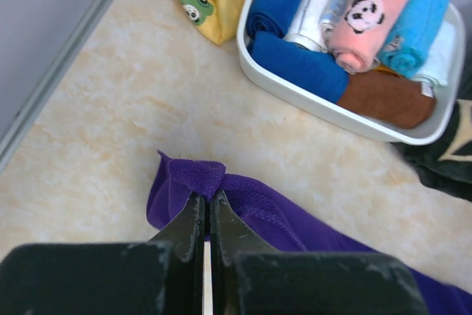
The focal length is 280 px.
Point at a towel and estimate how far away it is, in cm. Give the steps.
Pixel: (404, 52)
Edges: (395, 22), (432, 41)
Apparent span = sqrt((432 - 395)^2 + (41 - 22)^2) = 42 px
Actual span: about 6.0 cm
Depth = focal length * actual span / apparent span = 280 * 6.0 / 42 = 40.0 cm
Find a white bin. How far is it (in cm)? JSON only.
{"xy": [361, 125], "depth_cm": 42.5}
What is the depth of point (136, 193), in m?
0.413
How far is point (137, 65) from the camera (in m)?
0.446
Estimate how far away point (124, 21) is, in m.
0.456
